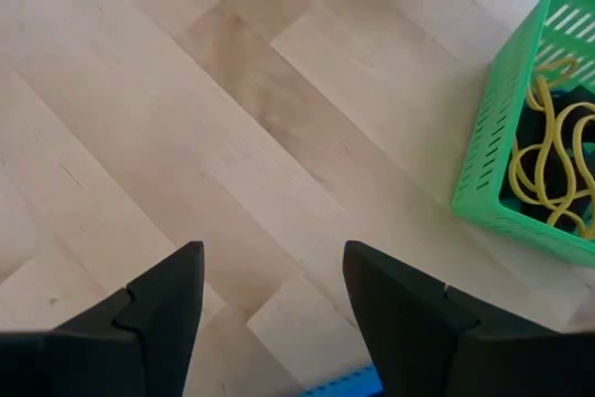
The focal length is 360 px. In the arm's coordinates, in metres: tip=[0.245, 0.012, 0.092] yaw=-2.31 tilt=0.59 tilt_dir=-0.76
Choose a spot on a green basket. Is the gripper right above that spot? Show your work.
Green basket: at (556, 34)
Spot straight below the gripper: (260, 270)
Offset right in the image ~ 0.190 m
Offset up in the image ~ 0.148 m
Image right, in the arm's axes = (cos(yaw), sin(yaw)) = (cos(-2.31), sin(-2.31)) = (-0.674, -0.739)
Image up, in the arm's axes = (-sin(yaw), cos(yaw)) = (0.739, -0.674)
Move = offset right * image right + offset up * image up = 0.190 * (-0.674, -0.739) + 0.148 * (0.739, -0.674) = (-0.019, -0.240) m
New position = tip + move = (0.245, 0.012) + (-0.019, -0.240) = (0.226, -0.228) m
Length of the move = sqrt((-0.019)**2 + (-0.240)**2) = 0.241 m
Lined up (within 0.02 m)? 0.241 >= 0.02, so no
